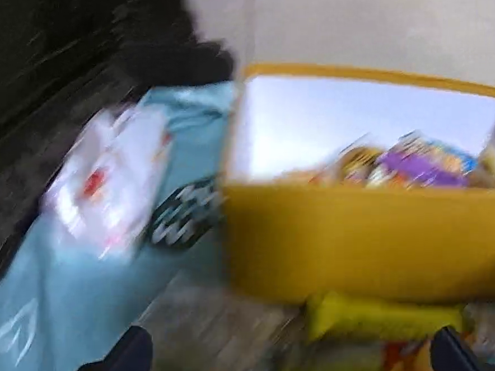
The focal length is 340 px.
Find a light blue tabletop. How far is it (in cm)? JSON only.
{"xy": [27, 278], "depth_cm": 22.6}
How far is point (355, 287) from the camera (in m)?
0.227
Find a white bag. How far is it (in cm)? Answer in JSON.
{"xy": [106, 177], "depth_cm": 27.3}
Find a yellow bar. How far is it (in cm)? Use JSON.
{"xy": [380, 317], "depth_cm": 21.2}
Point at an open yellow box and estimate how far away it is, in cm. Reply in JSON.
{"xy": [402, 244], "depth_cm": 19.9}
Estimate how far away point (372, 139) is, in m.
0.399
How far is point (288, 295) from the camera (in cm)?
23.1
